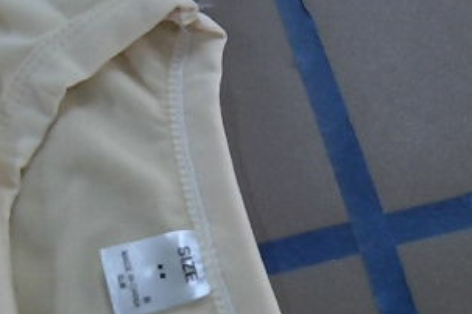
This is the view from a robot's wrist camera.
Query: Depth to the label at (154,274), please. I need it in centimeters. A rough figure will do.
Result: 19 cm
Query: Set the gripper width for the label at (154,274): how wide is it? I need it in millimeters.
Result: 25 mm
